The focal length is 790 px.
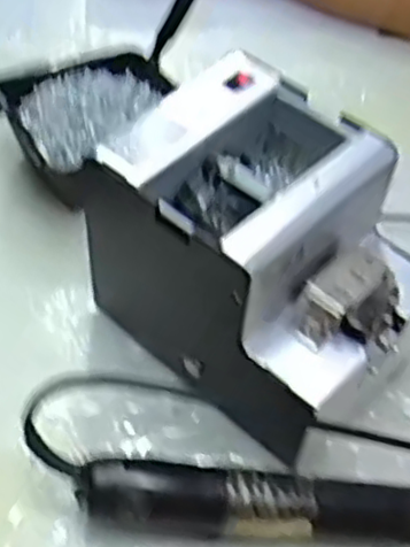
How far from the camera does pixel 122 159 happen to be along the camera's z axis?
0.44 meters

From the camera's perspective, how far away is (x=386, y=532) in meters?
0.44

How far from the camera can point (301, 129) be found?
1.631ft

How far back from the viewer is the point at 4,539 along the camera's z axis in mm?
431

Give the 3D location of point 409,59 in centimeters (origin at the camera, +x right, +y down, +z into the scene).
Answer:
(17.6, -18.2, 74.5)

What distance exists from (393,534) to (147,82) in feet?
1.33

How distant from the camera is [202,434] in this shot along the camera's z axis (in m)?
0.49

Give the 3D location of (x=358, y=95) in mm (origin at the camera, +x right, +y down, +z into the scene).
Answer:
(128, -146, 712)

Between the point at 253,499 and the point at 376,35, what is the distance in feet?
1.59

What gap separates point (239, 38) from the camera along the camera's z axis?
74.0 cm

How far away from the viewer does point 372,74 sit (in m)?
0.73

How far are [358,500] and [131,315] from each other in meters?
0.19

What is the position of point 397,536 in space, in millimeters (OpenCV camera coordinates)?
(109, 148, 439)

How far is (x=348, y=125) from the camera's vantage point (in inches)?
18.56

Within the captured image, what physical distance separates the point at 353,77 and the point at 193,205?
287mm

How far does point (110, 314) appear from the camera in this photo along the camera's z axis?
1.772ft

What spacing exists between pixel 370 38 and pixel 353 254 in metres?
0.35
